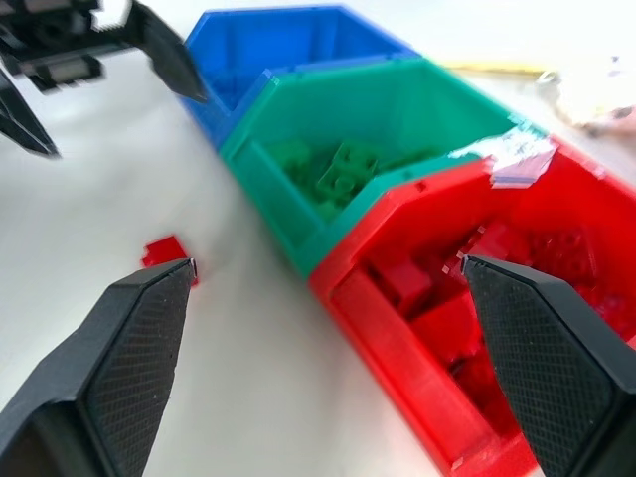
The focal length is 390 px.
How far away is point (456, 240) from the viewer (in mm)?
238

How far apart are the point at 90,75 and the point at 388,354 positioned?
0.724 feet

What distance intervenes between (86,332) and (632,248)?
260 millimetres

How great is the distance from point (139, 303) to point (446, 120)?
275 millimetres

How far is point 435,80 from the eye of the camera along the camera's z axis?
0.291 m

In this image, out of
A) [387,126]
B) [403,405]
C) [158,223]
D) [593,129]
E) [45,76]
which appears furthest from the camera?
[593,129]

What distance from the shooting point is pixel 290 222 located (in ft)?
0.728

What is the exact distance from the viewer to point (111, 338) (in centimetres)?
6.2

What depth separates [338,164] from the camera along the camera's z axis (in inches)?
10.83

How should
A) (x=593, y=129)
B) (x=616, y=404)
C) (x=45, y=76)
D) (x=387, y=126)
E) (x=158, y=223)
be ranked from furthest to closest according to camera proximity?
1. (x=593, y=129)
2. (x=387, y=126)
3. (x=158, y=223)
4. (x=45, y=76)
5. (x=616, y=404)

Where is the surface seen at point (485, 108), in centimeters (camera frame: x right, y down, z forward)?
(11.9, -8.8, 26.6)

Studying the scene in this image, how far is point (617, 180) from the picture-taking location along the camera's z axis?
0.220m

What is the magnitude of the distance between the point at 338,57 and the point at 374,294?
0.899ft

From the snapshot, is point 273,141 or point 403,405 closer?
point 403,405

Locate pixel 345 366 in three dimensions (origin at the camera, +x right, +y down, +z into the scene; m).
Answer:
(0.018, 0.068, 0.207)

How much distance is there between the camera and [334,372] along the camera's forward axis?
0.204 m

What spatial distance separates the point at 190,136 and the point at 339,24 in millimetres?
174

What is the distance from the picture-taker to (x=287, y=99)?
0.831 ft

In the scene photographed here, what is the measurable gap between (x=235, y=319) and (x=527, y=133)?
0.210m

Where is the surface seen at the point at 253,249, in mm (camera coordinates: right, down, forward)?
(-37, 8, 252)

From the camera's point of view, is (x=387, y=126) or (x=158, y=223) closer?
(x=158, y=223)

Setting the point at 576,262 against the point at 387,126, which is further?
the point at 387,126

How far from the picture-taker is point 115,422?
2.38 inches
